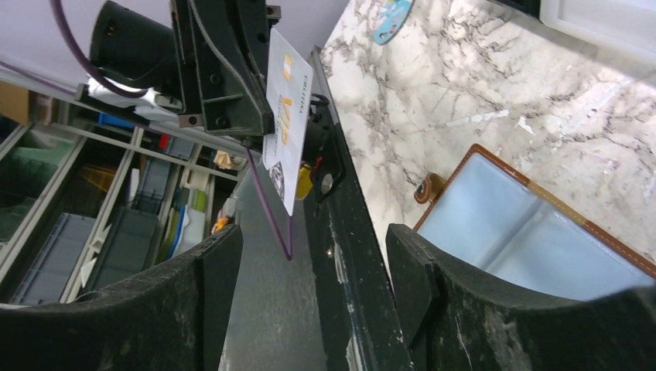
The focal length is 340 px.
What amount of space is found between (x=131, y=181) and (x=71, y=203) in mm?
363

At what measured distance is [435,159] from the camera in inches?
12.24

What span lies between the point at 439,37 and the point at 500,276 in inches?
10.16

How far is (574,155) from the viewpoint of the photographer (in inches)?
8.13

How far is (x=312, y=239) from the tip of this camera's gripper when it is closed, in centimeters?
33.7

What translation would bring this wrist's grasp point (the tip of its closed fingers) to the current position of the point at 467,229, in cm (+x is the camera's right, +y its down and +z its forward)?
(10.9, 1.3, 10.0)

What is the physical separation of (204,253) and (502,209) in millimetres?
202

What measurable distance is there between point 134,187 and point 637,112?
100.65 inches

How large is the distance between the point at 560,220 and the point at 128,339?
8.72 inches

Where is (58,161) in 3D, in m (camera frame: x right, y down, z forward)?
(-1.788, -0.175, 2.177)

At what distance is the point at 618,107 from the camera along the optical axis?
0.193 metres

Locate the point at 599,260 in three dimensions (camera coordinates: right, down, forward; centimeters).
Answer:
(14.3, 3.9, 17.7)

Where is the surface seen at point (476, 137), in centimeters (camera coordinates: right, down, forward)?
(12.1, -4.2, 27.7)

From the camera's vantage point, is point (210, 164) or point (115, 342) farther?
point (210, 164)

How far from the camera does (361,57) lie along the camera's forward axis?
19.91 inches

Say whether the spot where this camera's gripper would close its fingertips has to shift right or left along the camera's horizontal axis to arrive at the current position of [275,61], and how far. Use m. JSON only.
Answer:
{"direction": "left", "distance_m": 0.021}

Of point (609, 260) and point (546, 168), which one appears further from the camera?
point (546, 168)

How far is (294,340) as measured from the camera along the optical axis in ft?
1.467

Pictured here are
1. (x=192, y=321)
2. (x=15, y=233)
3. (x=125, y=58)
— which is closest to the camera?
(x=192, y=321)

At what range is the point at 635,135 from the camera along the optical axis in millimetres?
182

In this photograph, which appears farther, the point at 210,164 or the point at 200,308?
the point at 210,164

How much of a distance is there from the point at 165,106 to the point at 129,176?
7.507ft

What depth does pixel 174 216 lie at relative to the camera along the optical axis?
88.25 inches

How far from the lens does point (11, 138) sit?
2068 mm

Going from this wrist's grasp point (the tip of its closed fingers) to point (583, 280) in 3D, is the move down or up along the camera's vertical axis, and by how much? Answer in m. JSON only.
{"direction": "down", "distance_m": 0.032}

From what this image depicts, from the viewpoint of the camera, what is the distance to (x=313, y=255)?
1.525ft

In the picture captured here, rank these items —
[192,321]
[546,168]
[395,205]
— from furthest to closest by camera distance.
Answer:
[395,205] → [546,168] → [192,321]
